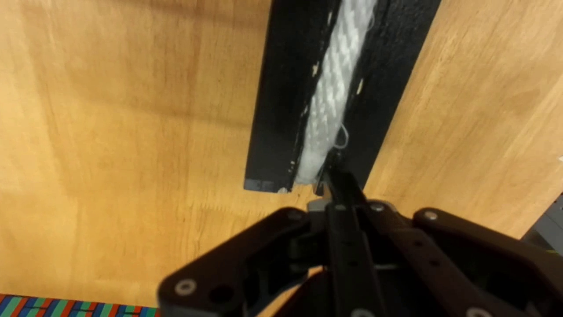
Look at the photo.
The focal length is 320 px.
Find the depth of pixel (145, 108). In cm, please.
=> around 21 cm
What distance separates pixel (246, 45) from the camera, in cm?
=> around 19 cm
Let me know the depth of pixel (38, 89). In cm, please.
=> around 20 cm
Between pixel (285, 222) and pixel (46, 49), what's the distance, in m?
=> around 0.18 m
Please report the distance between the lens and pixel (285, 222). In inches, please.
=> around 5 in
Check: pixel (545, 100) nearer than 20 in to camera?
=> yes
